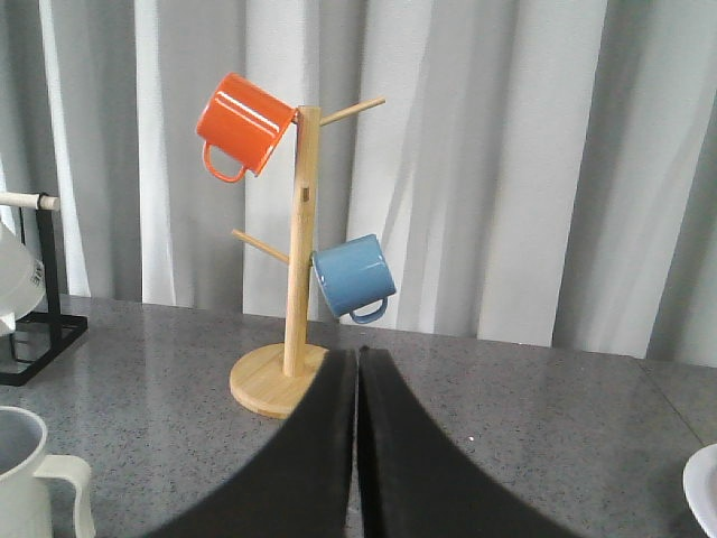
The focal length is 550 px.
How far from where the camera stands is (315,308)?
0.737m

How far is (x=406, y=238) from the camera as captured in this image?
26.69 inches

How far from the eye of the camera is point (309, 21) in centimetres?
58.3

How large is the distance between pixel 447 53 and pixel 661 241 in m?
0.335

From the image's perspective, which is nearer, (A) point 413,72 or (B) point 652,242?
(A) point 413,72

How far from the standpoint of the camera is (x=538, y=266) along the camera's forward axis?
0.683m

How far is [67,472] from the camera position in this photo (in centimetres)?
33.8

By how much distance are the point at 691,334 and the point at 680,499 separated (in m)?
0.308

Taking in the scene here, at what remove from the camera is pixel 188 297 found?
753 millimetres

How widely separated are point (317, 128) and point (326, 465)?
0.452m

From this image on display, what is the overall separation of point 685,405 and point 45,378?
2.251ft

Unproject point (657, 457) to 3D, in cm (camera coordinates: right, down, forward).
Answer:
(28.8, 19.2, 53.0)

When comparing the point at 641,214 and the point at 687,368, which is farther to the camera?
the point at 687,368

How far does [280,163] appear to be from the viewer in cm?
65.5

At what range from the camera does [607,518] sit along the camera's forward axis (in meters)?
0.453

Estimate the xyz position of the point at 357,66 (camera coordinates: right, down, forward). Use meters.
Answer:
(0.004, -0.221, 0.646)

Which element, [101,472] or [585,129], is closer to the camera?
[101,472]

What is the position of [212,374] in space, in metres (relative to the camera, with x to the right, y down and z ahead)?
(-0.153, 0.128, 0.597)

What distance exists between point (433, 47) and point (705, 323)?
490 mm

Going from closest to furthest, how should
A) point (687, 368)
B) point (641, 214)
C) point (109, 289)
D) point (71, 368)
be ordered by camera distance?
point (71, 368) < point (641, 214) < point (687, 368) < point (109, 289)

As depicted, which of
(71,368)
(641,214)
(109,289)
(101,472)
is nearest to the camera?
(101,472)

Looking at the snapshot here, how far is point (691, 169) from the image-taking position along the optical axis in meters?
0.624

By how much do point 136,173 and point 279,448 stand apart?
71.6 centimetres
